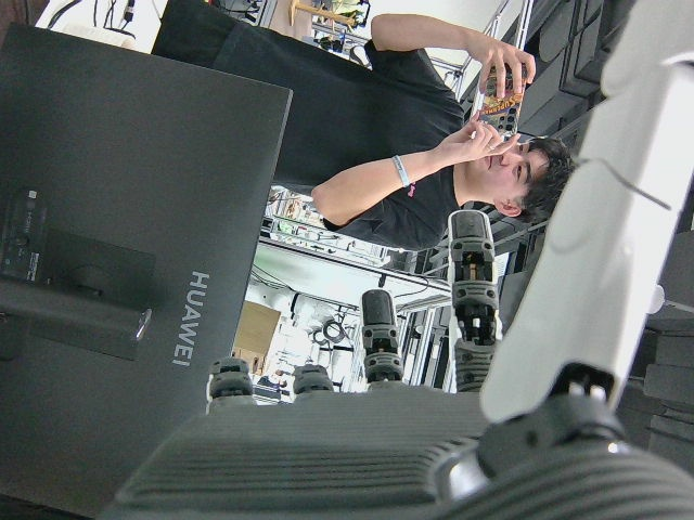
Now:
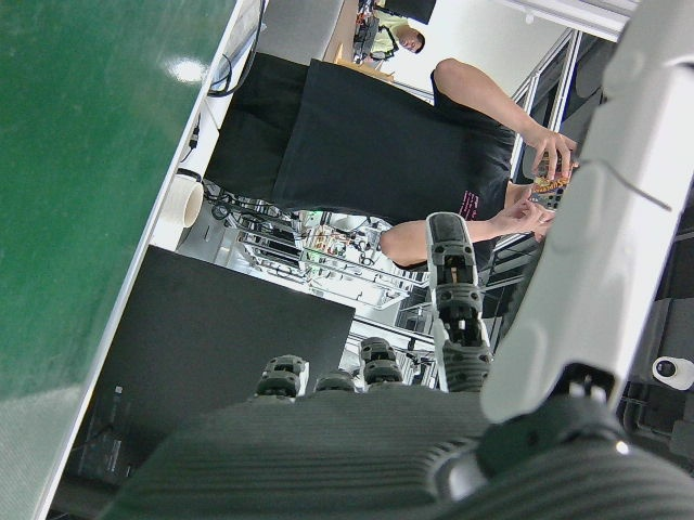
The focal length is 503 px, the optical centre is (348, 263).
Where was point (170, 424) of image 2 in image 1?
[93, 229]
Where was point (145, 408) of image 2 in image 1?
[64, 214]
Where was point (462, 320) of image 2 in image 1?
moved
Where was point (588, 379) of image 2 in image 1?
on the gripper
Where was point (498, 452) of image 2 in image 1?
on the gripper
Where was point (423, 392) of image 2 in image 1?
on the gripper
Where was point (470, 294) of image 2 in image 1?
moved
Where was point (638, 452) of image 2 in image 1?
on the gripper
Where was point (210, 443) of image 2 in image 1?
on the gripper
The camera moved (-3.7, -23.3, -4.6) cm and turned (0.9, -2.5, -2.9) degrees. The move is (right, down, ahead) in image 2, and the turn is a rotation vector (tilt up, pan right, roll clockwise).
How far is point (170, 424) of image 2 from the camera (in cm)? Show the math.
In image 1: (93, 229)
Lens distortion: small
Corrected for the turn = (93, 229) rotated by (-0.9, 2.5, 2.9) degrees = (122, 226)
Parallax in y = 226 − 424 = -198 px
Pixels from centre = 226 − 263 = -37 px
Depth = (focal length × move down − pixels from centre × move ahead) ÷ parallax = (503 × (-23.3) − (-37) × (-4.6)) ÷ (-198) = (-11719.9 − 170.2) ÷ (-198) = -11890.1 ÷ (-198) = 60.1 cm
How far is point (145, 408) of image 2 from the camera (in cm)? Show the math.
In image 1: (64, 214)
Lens distortion: small
Corrected for the turn = (64, 214) rotated by (-0.9, 2.5, 2.9) degrees = (95, 210)
Parallax in y = 210 − 408 = -198 px
Pixels from centre = 210 − 263 = -53 px
Depth = (focal length × move down − pixels from centre × move ahead) ÷ parallax = (503 × (-23.3) − (-53) × (-4.6)) ÷ (-198) = (-11719.9 − 243.8) ÷ (-198) = -11963.7 ÷ (-198) = 60.4 cm
